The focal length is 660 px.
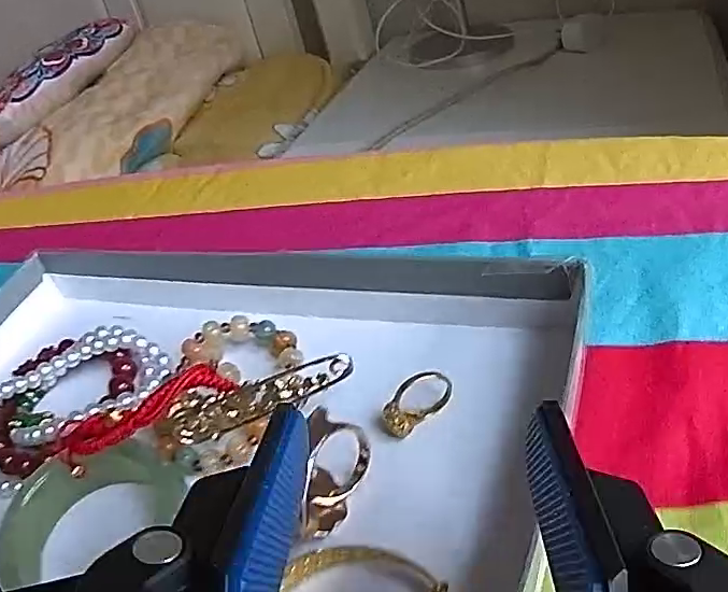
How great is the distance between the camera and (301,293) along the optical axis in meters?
0.273

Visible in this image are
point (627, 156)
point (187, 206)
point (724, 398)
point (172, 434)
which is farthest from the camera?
point (187, 206)

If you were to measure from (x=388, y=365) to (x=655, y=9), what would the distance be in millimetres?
860

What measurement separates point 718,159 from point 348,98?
2.065 ft

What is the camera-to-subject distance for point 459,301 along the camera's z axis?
9.56 inches

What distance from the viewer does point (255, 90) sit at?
96.4 cm

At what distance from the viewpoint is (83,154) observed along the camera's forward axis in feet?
2.773

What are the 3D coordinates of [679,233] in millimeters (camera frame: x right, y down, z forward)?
(133, -26, 258)

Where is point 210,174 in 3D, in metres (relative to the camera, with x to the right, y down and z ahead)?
(-0.103, -0.079, 0.426)

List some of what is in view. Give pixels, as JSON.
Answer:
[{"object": "green jade bangle", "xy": [39, 520]}, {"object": "shallow grey tray", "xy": [566, 348]}, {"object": "gold ring", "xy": [415, 402]}]

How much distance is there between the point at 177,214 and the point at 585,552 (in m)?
0.357

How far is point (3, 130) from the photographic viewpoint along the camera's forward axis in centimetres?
89.2

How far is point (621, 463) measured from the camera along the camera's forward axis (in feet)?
0.613

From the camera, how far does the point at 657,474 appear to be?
0.589ft

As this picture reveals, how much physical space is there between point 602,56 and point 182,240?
622mm

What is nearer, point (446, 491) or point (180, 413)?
point (446, 491)

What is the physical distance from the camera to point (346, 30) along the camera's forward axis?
1.006m

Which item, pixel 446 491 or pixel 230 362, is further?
pixel 230 362
